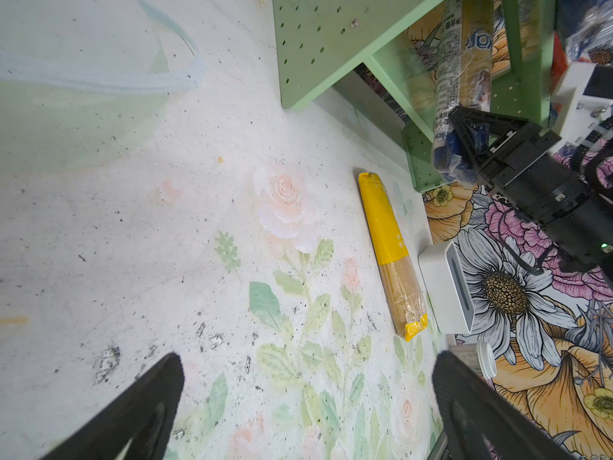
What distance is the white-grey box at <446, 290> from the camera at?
around 56.4 centimetres
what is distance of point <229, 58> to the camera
around 28.7 centimetres
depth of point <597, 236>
around 24.6 centimetres
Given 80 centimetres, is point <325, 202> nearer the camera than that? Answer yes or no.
yes
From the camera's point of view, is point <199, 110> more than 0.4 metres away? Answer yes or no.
no
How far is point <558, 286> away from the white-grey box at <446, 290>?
around 28.4 centimetres
